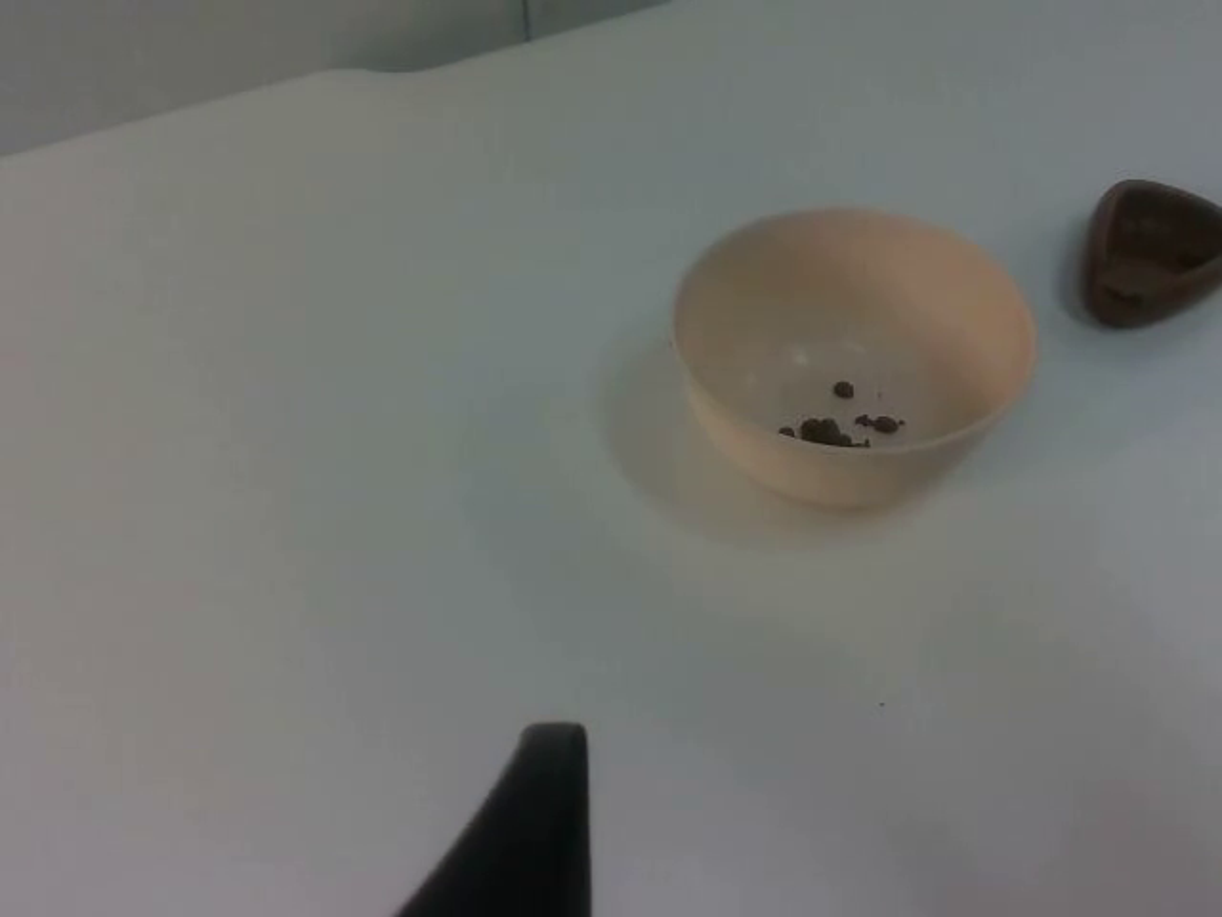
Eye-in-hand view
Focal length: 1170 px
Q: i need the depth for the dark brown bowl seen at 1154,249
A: 0.592 metres.
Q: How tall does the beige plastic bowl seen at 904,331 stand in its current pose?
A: 0.067 metres.
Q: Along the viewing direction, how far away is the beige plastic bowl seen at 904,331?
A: 0.537 metres.
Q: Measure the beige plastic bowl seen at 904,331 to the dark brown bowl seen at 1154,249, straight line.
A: 0.155 metres.
